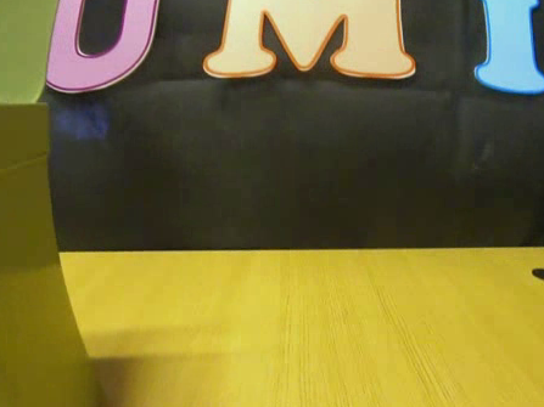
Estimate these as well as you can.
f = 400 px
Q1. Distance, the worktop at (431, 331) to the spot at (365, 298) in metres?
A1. about 0.113 m

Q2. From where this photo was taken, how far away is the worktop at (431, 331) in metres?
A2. about 0.391 m

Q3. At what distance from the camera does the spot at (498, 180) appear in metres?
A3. about 0.651 m

